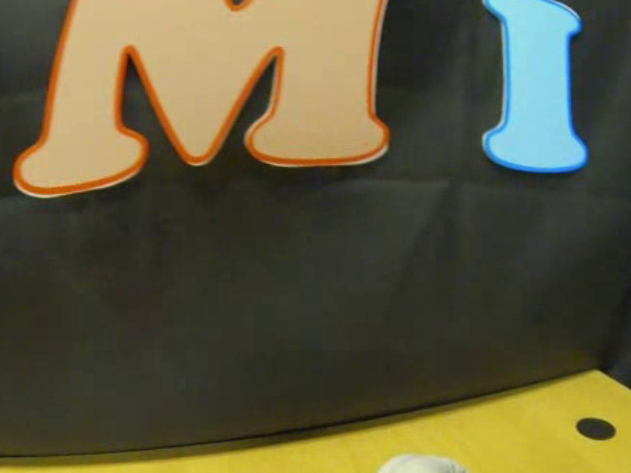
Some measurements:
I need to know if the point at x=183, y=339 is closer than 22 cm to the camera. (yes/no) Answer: No
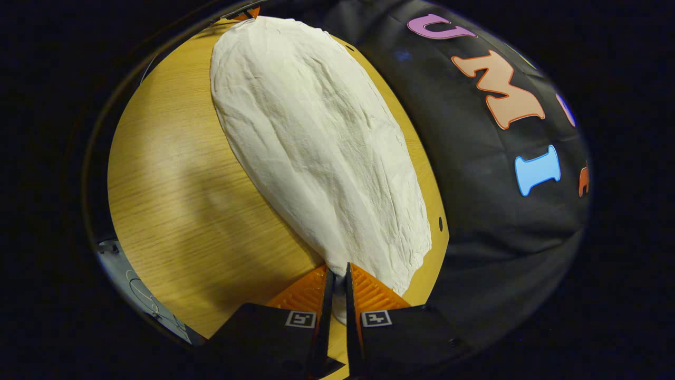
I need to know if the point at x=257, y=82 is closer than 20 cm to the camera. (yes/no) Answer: Yes
